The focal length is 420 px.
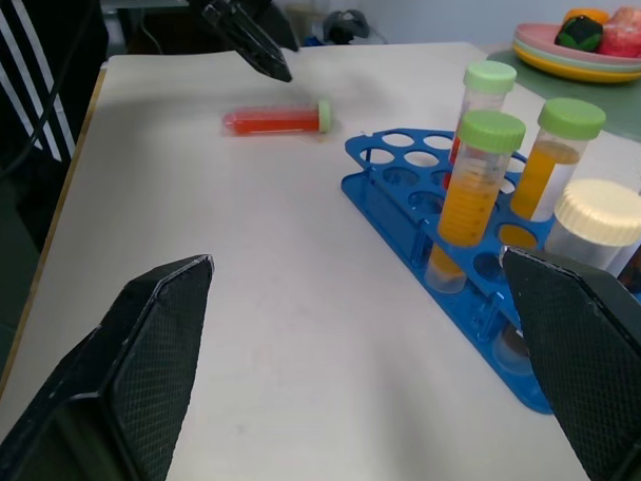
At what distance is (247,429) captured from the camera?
0.686 feet

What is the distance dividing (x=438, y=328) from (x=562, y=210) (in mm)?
114

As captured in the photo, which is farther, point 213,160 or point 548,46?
point 548,46

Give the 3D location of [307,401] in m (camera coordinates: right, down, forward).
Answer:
(-0.007, 0.086, 0.221)

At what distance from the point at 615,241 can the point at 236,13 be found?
1.104ft

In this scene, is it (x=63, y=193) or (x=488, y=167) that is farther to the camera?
(x=63, y=193)

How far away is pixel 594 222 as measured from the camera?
0.542ft

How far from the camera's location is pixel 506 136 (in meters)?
0.215

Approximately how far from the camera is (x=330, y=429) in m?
0.211

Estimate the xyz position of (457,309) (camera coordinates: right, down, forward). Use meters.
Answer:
(0.089, 0.045, 0.269)

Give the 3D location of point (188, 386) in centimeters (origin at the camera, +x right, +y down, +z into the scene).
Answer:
(-2.6, 2.9, 8.1)

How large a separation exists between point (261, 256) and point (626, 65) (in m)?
0.604

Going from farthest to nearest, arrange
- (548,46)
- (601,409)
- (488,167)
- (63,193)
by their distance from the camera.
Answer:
(548,46), (63,193), (488,167), (601,409)

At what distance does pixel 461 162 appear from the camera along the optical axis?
9.25 inches

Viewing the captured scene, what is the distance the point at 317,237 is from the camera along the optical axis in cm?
32.4

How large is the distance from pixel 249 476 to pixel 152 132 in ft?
1.214

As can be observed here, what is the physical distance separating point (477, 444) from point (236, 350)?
0.139 metres

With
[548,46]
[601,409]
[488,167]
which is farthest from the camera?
[548,46]

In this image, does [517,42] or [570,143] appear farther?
[517,42]

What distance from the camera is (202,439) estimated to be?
20.4cm

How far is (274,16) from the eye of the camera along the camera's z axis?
38.6cm

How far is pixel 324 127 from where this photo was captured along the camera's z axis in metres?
0.440

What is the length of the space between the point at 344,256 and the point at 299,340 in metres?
0.081
